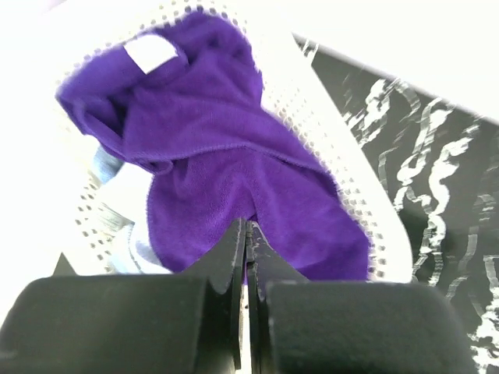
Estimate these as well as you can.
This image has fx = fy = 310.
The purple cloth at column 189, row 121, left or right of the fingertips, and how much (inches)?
Close to 2.1 in left.

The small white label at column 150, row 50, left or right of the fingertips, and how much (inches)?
Close to 3.4 in left.

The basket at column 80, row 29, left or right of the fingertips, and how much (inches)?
Close to 5.4 in left.

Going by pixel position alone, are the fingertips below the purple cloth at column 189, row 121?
Yes.

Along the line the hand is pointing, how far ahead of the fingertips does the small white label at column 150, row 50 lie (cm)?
About 18.1 cm, forward only.

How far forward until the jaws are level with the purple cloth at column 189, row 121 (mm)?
142 mm from the fingertips.

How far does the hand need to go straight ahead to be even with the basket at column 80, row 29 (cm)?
17.5 cm.

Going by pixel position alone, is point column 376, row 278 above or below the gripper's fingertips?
Point column 376, row 278 appears below the gripper's fingertips in the shot.

